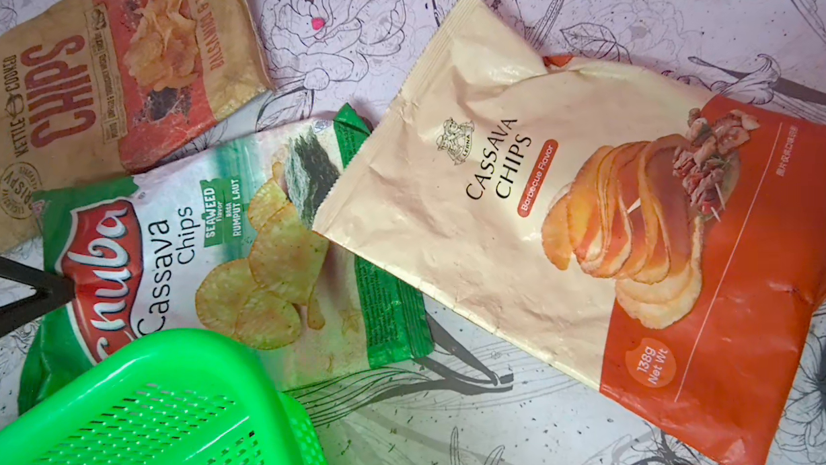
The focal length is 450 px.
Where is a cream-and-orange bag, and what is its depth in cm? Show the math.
Pixel: (615, 212)
Edge pixels: (364, 146), (812, 310)
Apparent size = √((812 − 364)² + (310 − 146)²) = 477 px
Real size ≈ 28.0 cm
Depth = focal length × real size ÷ apparent size = 450 × 28.0 ÷ 477 = 26.4 cm
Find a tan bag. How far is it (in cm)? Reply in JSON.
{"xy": [117, 75], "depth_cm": 40.0}
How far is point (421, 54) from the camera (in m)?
0.355
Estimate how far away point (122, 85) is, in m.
0.396
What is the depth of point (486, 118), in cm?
30.9
